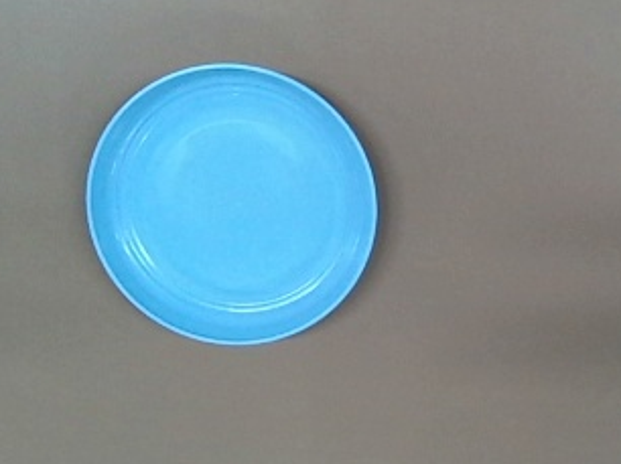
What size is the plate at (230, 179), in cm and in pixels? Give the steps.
True size ~ 19.7 cm
Edge pixels: (88, 204), (376, 204)
Size in the image = 376 - 88 = 288 px
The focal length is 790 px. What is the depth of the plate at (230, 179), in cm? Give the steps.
Distance from the camera = focal length * true size / size in the image = 790 * 19.7 / 288 = 54.0 cm
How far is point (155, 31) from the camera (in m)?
0.534
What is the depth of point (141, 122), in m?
0.533
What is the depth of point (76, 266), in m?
0.568
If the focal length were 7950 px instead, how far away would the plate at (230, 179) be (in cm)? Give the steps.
Distance from the camera = focal length * true size / size in the image = 7950 * 19.7 / 288 = 543.8 cm
